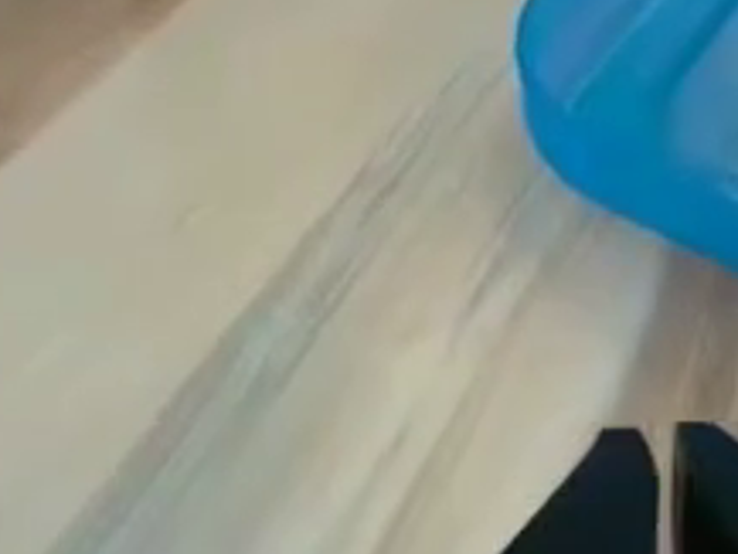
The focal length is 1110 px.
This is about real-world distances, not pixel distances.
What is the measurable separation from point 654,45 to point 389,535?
0.099 meters

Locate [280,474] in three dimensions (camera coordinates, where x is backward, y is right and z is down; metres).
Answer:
(-0.154, -0.011, 0.027)

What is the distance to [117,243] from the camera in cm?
17.3

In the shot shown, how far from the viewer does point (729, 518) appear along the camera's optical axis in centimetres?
8.0

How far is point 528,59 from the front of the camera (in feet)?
0.569

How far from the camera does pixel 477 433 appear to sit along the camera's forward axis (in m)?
0.156

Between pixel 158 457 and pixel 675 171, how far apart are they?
88 millimetres

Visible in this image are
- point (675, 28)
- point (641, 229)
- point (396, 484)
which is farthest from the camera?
point (675, 28)

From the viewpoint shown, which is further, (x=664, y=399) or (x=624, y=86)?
(x=624, y=86)

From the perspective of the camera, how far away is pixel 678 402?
158 millimetres

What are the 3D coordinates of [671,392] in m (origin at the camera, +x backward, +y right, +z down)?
(-0.159, 0.045, 0.017)

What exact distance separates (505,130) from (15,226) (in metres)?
0.077

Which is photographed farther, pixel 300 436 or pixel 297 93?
pixel 297 93

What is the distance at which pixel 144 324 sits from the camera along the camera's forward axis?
16.6cm

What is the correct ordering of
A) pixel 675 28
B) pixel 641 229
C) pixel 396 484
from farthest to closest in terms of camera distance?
pixel 675 28 → pixel 641 229 → pixel 396 484

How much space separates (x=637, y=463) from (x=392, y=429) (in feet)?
0.218

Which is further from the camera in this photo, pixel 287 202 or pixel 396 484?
pixel 287 202

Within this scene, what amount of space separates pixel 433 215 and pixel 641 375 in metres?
0.041

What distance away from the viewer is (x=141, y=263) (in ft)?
0.562

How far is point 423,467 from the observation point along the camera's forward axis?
154mm

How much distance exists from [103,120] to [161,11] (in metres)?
0.025

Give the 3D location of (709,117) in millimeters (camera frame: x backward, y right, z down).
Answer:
(-185, 59, -28)

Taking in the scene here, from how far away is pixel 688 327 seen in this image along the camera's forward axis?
165 mm
